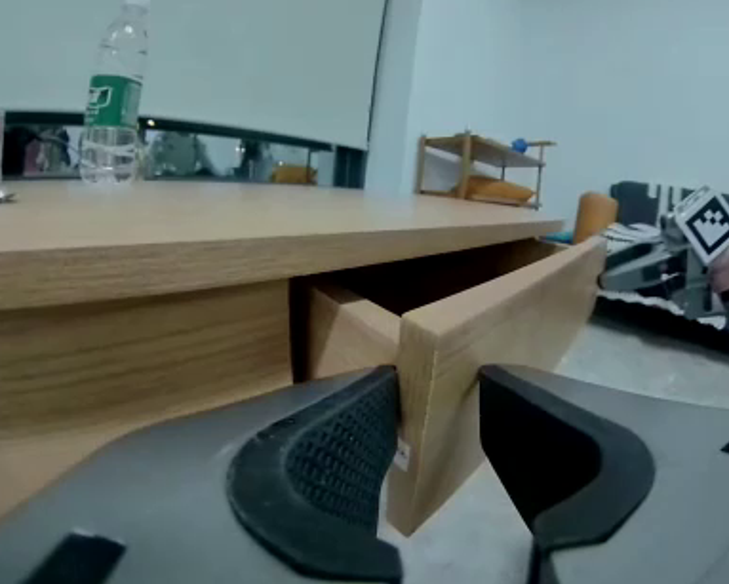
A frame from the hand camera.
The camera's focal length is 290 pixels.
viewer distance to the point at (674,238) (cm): 21.9
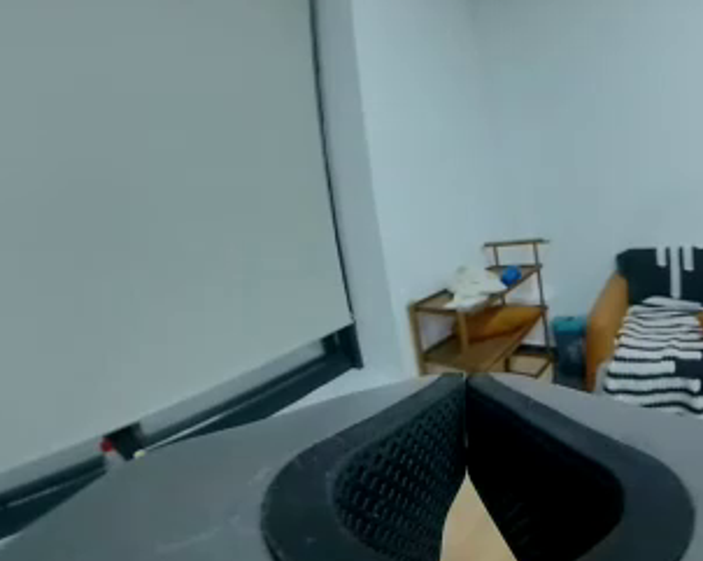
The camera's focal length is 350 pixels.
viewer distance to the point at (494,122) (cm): 176.0
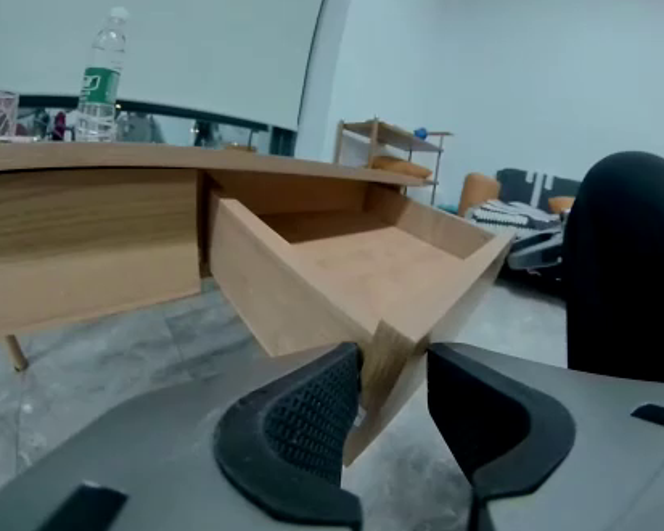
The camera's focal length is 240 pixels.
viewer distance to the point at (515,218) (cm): 87.6
